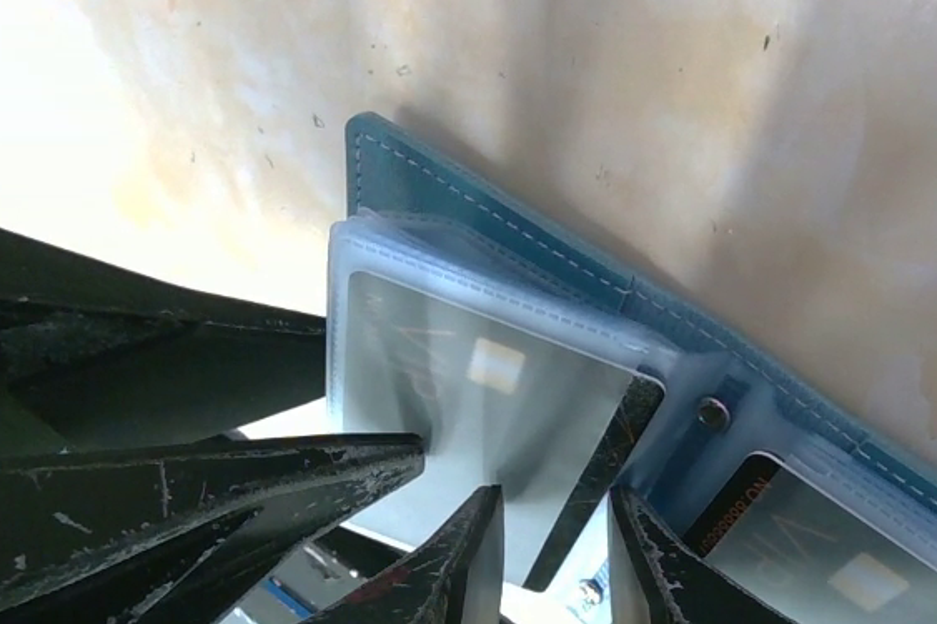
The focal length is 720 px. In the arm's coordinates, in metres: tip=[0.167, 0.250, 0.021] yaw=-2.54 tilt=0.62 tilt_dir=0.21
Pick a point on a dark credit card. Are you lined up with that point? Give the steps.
Dark credit card: at (598, 478)
Spot straight below the gripper: (555, 498)
Error right in the picture ≈ 0.011 m
Error up in the picture ≈ 0.012 m
Picture right, in the arm's axes = (cos(yaw), sin(yaw)) = (cos(-2.54), sin(-2.54)) = (-0.824, -0.566)
Picture up, in the arm's axes = (-sin(yaw), cos(yaw)) = (0.566, -0.824)
Move = error right × picture right + error up × picture up = 0.011 × (-0.824, -0.566) + 0.012 × (0.566, -0.824) = (-0.002, -0.016) m
Target = tip + move = (0.167, 0.250) + (-0.002, -0.016) = (0.165, 0.234) m
Distance to move = √((-0.002)² + (-0.016)²) = 0.016 m
Lined up (within 0.02 m)? 0.016 < 0.02, so yes
